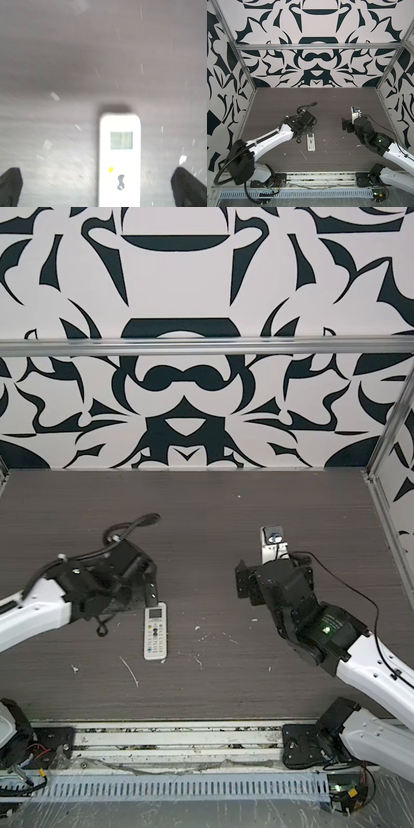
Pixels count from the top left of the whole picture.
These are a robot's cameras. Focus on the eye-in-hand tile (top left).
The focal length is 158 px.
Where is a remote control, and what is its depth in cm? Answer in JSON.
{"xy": [119, 172], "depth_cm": 19.0}
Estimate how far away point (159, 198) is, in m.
0.216
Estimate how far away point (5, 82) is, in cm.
19.5
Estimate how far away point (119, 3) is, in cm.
21.4
